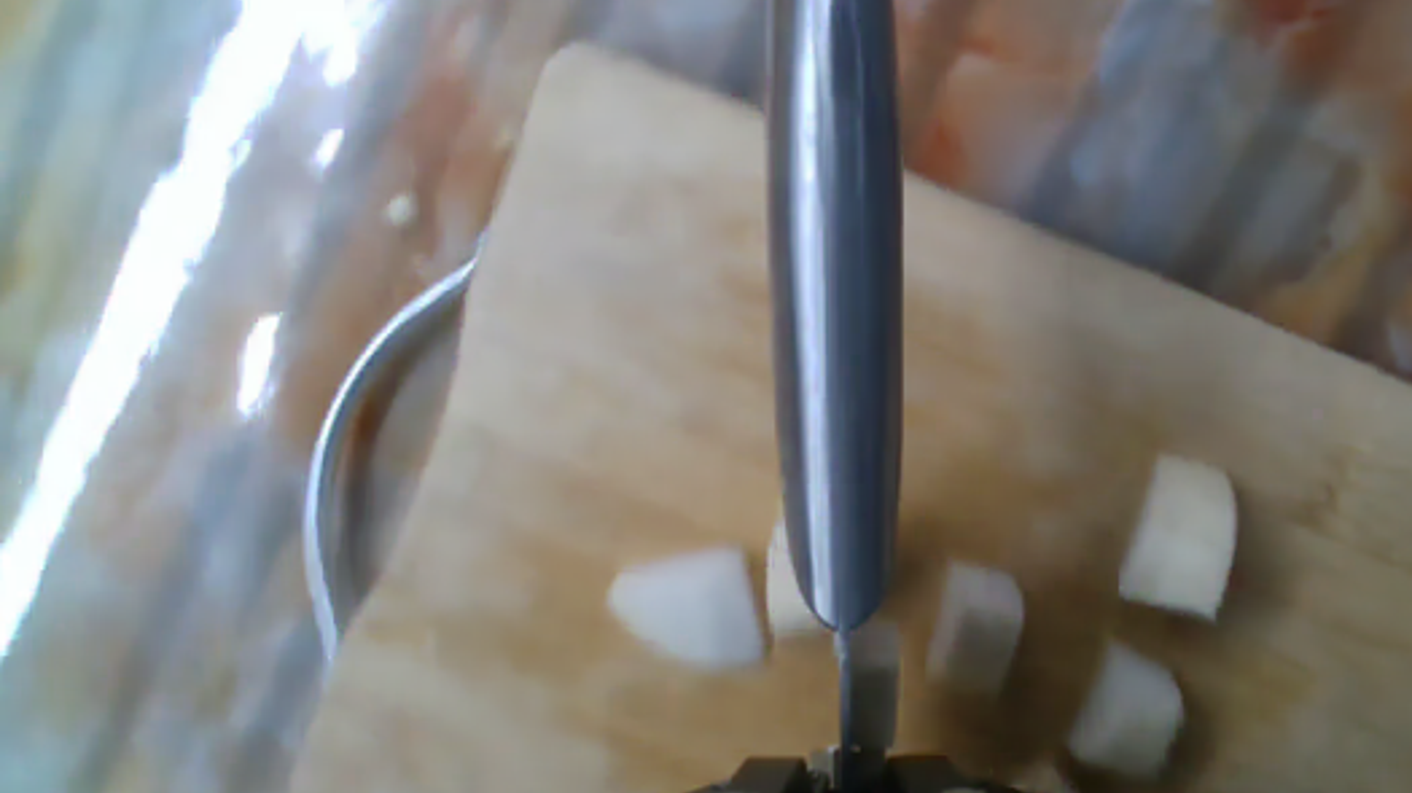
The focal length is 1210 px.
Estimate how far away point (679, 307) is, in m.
0.288
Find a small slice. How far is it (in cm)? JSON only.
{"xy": [1125, 729], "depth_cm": 27.9}
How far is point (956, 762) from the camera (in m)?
0.300
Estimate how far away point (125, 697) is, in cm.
34.0
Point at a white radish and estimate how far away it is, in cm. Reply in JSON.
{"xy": [684, 608], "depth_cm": 29.8}
